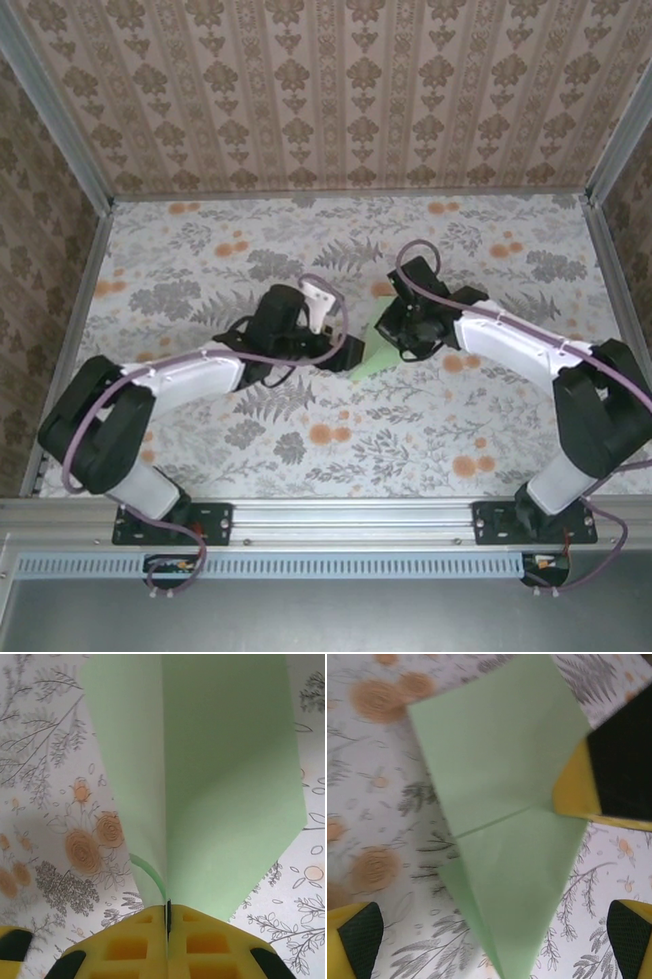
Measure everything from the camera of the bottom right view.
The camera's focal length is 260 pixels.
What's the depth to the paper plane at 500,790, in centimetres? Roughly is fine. 16 centimetres
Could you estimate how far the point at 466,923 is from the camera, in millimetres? 181 millimetres
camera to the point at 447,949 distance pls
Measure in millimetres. 169 millimetres
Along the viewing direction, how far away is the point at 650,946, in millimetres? 70 millimetres
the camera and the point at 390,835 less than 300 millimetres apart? Yes
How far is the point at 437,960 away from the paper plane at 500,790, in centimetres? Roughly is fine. 11 centimetres
